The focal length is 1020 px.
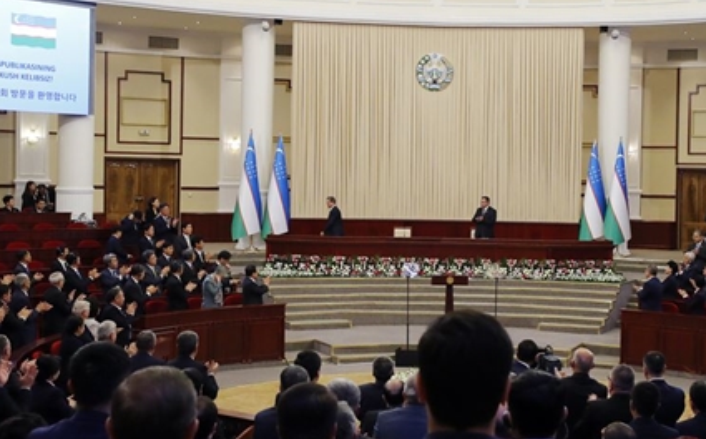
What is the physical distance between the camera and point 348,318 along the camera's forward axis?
15.2 meters

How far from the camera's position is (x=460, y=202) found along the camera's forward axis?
62.3 ft

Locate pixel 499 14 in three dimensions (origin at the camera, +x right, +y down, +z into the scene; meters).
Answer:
(2.67, -3.75, 18.32)

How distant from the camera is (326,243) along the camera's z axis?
1679cm

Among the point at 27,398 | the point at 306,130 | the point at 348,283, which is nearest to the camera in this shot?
the point at 27,398

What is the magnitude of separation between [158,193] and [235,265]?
4172mm

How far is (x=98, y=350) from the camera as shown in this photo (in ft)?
10.9

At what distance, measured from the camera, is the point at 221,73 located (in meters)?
21.0

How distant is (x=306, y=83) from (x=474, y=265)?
16.2 feet

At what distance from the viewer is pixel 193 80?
21.1 m

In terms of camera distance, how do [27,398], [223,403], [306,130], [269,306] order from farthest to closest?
1. [306,130]
2. [269,306]
3. [223,403]
4. [27,398]

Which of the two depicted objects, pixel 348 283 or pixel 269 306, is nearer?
pixel 269 306

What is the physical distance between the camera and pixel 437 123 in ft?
62.5

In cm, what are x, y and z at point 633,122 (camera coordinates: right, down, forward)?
(572, -198, 2031)

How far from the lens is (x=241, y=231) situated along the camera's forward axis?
58.6 ft

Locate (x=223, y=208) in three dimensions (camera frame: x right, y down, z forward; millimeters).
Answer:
(-2631, -228, 21029)

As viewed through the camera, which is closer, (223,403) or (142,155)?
(223,403)

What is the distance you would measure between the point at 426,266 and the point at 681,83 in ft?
25.3

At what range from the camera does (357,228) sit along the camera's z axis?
745 inches

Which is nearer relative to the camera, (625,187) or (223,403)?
(223,403)

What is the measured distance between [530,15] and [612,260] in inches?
184

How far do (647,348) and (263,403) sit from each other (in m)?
5.13

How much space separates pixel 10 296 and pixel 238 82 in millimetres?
11362
